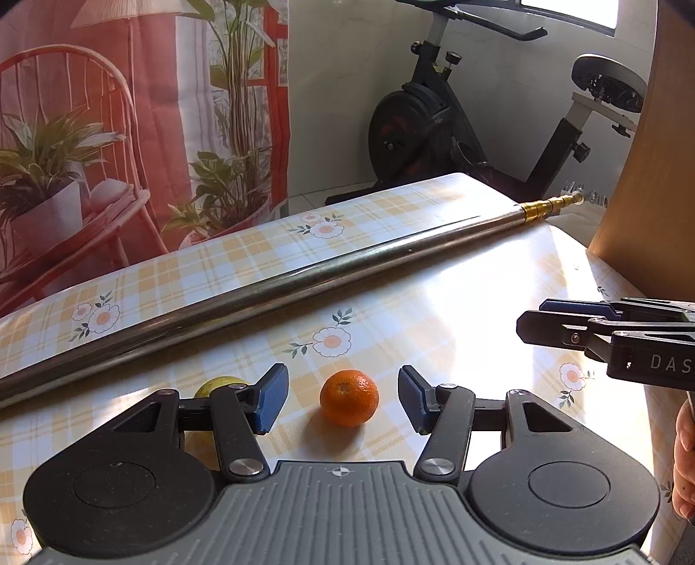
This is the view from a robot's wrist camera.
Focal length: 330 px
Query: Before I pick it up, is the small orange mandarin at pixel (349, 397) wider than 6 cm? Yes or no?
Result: no
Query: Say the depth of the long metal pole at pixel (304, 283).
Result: ~27.2 cm
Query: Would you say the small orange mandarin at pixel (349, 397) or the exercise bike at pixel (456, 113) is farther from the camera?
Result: the exercise bike
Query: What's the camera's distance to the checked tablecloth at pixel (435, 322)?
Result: ~27.6 cm
